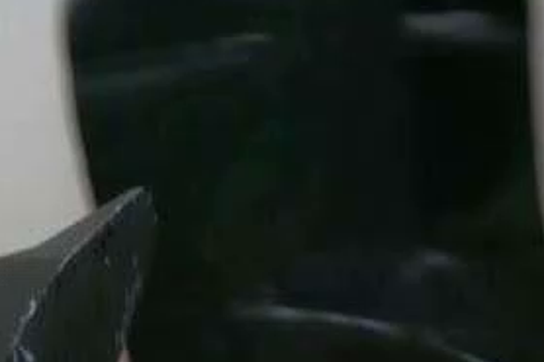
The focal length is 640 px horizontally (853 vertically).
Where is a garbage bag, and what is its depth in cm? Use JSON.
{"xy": [300, 45], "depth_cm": 39.6}
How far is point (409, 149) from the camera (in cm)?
39.0
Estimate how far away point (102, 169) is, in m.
0.427
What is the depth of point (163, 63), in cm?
41.0
